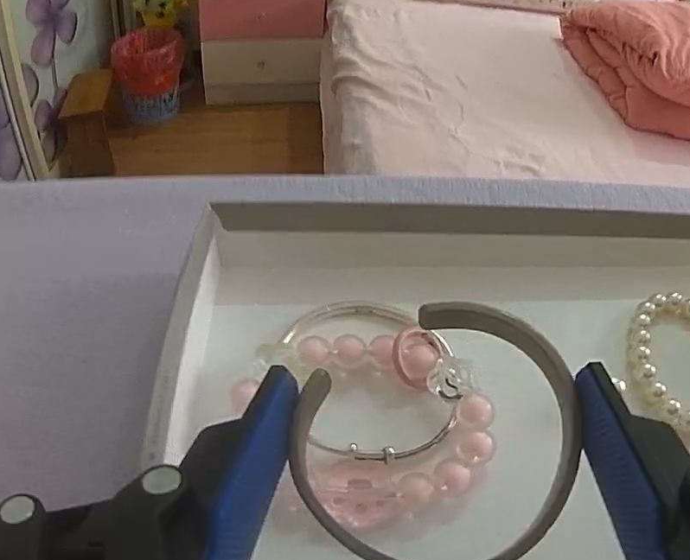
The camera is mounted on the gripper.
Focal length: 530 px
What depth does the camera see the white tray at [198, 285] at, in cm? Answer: The range from the camera to the white tray at [198, 285] is 19.6 centimetres.
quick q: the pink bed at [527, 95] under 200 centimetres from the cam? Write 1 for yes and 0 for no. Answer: 1
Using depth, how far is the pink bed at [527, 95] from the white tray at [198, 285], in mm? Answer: The pink bed at [527, 95] and the white tray at [198, 285] sit about 1024 millimetres from each other.
